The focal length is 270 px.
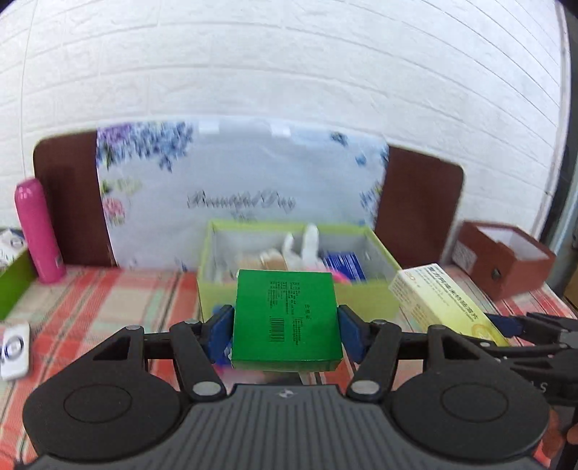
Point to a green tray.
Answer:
[13,286]

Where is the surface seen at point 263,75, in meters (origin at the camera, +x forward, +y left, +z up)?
(0.354, 0.033, 0.261)

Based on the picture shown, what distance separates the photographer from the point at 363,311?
0.36 metres

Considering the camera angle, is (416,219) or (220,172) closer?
(220,172)

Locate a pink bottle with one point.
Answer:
(36,231)

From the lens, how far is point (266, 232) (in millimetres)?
449

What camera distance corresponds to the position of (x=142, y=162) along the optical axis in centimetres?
36.2

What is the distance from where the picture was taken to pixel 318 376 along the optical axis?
0.30m

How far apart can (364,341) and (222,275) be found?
0.38 m

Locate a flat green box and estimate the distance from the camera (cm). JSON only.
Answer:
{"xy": [285, 318], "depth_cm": 13.6}

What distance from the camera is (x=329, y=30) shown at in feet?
1.07

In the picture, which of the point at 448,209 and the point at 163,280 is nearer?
the point at 163,280

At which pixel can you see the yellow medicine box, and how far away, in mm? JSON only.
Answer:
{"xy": [441, 304], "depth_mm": 194}

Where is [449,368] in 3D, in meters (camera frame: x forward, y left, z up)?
(0.061, -0.047, -0.035)

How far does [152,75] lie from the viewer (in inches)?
12.62

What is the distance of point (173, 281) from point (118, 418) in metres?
0.42

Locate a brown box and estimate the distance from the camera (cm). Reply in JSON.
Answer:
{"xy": [506, 260], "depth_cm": 40.9}

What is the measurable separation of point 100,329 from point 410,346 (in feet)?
1.27

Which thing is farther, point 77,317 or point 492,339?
point 77,317

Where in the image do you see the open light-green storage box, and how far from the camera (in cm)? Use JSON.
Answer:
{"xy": [376, 289], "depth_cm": 33.6}

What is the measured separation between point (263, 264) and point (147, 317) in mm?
193

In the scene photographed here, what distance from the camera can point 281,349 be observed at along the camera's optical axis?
12.5cm

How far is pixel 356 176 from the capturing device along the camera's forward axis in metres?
0.43
